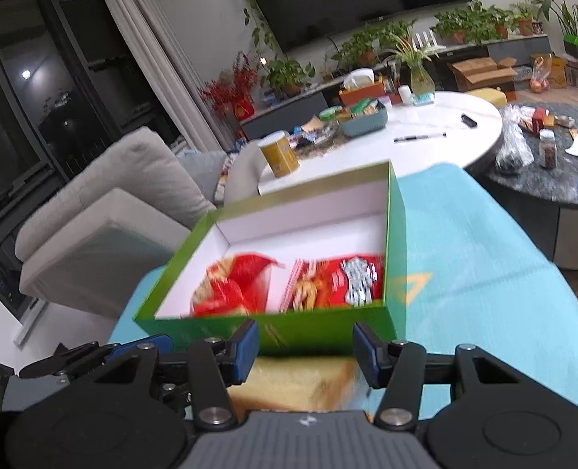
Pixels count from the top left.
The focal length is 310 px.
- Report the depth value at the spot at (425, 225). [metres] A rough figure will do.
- approx. 0.30 metres
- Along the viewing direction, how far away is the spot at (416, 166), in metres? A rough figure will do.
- approx. 0.58 metres
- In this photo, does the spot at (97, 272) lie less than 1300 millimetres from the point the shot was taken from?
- yes
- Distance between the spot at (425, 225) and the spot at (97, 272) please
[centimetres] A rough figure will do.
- approx. 60 centimetres
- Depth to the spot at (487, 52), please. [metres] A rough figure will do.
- approx. 1.56 metres
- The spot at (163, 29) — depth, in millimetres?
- approx. 1796 millimetres
